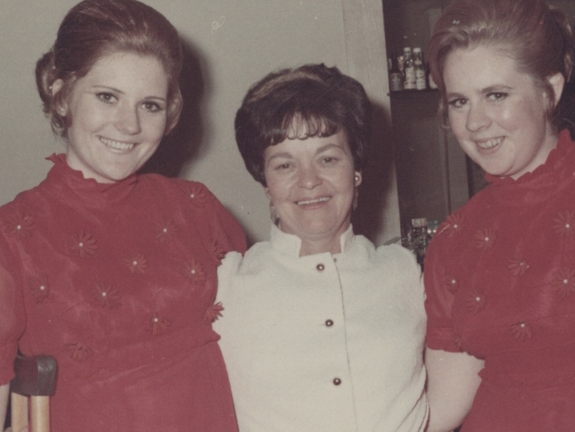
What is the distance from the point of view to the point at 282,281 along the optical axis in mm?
1853

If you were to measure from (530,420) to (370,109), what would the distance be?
91 cm

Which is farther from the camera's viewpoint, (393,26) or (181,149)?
(393,26)

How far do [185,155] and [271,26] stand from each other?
60 centimetres

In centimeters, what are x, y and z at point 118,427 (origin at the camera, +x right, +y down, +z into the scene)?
(-37, 47, 164)

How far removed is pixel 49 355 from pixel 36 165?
1.34 metres

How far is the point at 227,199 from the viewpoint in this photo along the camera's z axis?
288 centimetres

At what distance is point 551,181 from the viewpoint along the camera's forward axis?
1692mm

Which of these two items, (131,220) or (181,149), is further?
(181,149)

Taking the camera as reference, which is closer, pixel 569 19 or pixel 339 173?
pixel 339 173

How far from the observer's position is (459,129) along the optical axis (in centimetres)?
175

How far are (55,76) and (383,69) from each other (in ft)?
4.99

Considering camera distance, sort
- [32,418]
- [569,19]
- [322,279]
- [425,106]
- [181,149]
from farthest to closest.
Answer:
[569,19] → [425,106] → [181,149] → [322,279] → [32,418]

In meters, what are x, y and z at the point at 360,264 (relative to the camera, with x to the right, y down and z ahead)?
(0.19, 0.13, 1.91)

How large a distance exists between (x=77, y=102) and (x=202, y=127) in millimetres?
1134

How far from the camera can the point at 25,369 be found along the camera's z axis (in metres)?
1.53

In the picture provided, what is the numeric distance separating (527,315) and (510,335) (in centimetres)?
6

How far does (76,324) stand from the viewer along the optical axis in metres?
1.63

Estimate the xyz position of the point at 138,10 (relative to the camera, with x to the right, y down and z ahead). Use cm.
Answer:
(-36, -49, 176)

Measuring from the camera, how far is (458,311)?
175 centimetres

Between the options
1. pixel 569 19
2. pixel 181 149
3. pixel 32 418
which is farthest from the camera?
pixel 569 19

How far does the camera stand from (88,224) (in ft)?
5.68

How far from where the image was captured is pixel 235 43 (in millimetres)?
2854
